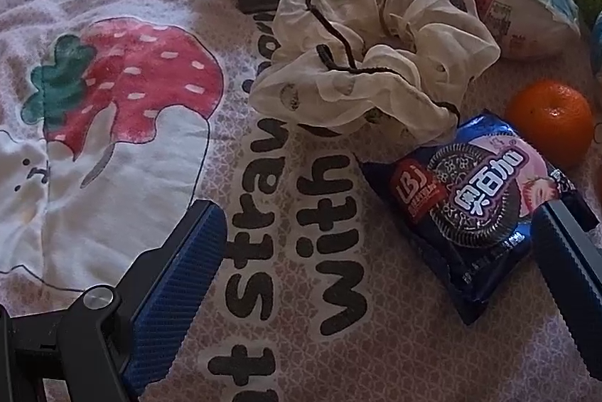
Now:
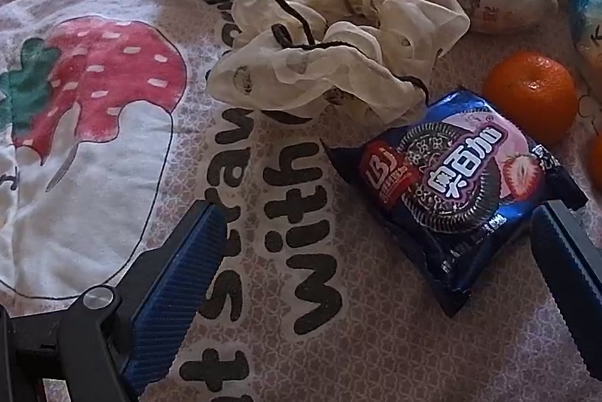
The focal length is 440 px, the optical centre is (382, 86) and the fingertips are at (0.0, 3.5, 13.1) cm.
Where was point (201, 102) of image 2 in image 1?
[237, 110]
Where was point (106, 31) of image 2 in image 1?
[143, 34]
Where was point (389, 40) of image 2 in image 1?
[425, 65]
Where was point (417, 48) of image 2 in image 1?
[451, 74]
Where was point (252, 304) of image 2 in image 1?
[282, 305]
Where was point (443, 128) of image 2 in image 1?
[469, 149]
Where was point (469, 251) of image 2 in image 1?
[488, 265]
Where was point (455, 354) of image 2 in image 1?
[470, 361]
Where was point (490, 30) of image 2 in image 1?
[515, 57]
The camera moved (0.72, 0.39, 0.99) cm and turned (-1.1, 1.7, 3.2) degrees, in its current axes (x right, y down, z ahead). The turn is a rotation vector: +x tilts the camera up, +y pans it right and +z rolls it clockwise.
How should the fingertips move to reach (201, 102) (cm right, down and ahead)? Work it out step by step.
Match in image 1: (237, 110)
Lens distortion: too large to triangulate
Depth ≈ 17.0 cm
Right of the camera ≈ -7.5 cm
Down from the camera ≈ 0.6 cm
From the fingertips = (right, down, depth) - fingertips = (-7.5, 0.6, 17.0) - (0.0, 3.5, 13.1) = (-7.5, -2.9, 3.9) cm
Would closing now pinch that exact spot? no
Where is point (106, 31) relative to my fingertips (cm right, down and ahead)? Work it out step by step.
Match in image 1: (143, 34)
Lens distortion: too large to triangulate
Depth ≈ 18.8 cm
Right of the camera ≈ -13.8 cm
Down from the camera ≈ -2.8 cm
From the fingertips = (right, down, depth) - fingertips = (-13.8, -2.8, 18.8) - (0.0, 3.5, 13.1) = (-13.8, -6.3, 5.7) cm
Would closing now pinch that exact spot? no
